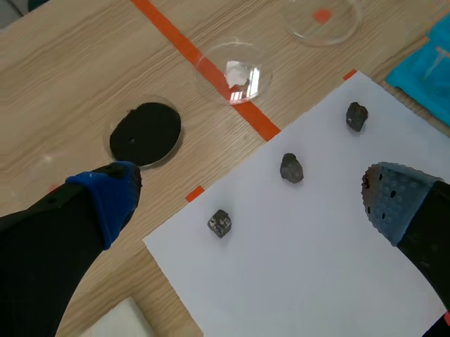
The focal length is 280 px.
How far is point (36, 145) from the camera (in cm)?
31.8
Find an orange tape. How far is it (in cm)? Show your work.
Pixel: (191, 196)
Endpoints: (187, 200), (202, 187)
Apparent span = √((202 - 187)² + (200 - 187)²) = 20 px
Actual span ≈ 2.0 cm
Depth = focal length · actual span / apparent span = 280 · 2.0 / 20 = 28.0 cm
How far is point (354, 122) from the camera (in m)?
0.274
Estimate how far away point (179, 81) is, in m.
0.329
